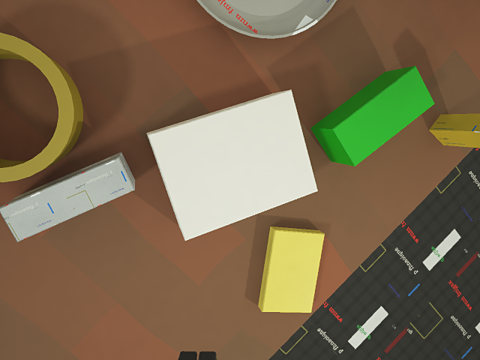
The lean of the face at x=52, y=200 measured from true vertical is 90 degrees.
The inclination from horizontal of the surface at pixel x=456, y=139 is 90 degrees.
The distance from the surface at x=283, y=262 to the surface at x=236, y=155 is 11.8 cm.
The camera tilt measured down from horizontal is 73 degrees.
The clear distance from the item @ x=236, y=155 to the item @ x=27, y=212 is 2.1 cm.
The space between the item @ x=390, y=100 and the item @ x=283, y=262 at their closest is 6.6 cm.
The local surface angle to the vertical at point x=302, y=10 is 69 degrees.
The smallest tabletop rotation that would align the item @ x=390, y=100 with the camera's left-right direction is 35 degrees.
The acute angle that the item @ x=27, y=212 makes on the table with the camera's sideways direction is 23 degrees.
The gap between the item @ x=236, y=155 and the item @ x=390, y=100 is 2.6 cm.
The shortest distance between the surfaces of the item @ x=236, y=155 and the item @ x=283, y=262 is 3.0 cm.
